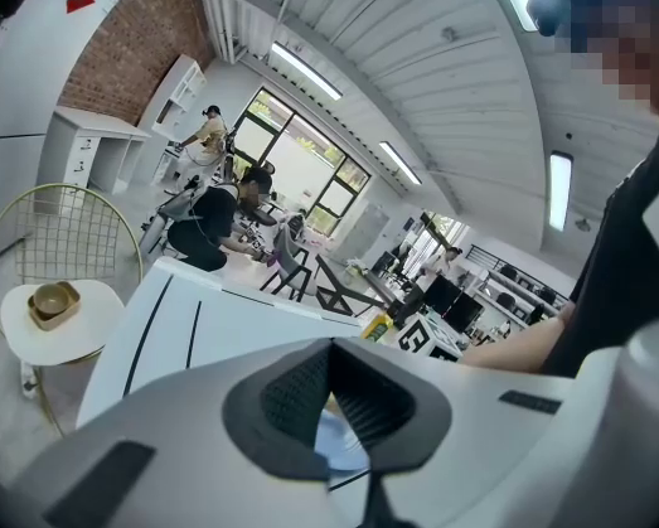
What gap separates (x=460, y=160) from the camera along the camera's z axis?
2298 millimetres

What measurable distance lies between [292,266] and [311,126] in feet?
12.227

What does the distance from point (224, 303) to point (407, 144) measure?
3166 mm

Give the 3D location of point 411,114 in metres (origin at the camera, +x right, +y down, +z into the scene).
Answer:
(1.140, -2.050, 2.052)

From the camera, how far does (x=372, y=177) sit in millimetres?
4156

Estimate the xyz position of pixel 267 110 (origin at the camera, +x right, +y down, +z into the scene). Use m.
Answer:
(-1.296, -3.166, 3.132)

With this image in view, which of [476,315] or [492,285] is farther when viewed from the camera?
[492,285]

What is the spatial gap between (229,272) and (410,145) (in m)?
3.045

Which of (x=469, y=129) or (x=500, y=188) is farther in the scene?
(x=500, y=188)

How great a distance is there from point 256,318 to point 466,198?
4.215 metres

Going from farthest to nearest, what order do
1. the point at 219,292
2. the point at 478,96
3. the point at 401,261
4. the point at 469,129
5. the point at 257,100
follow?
the point at 401,261 → the point at 257,100 → the point at 469,129 → the point at 478,96 → the point at 219,292

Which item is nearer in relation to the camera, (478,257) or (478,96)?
(478,96)

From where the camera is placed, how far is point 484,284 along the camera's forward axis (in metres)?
2.998

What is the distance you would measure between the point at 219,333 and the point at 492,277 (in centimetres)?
414.0

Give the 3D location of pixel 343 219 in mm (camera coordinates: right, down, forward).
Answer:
(336, -1064, 4501)

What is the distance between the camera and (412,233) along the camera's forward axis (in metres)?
4.359

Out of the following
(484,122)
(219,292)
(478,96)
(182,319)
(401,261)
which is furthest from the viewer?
(401,261)

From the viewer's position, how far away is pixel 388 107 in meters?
2.094

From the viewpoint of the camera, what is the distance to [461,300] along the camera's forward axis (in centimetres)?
228.8

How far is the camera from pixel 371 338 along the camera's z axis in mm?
555

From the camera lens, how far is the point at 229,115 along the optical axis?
276.5 centimetres

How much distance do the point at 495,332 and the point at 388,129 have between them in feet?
12.808

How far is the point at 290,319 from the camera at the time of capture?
51.4 centimetres
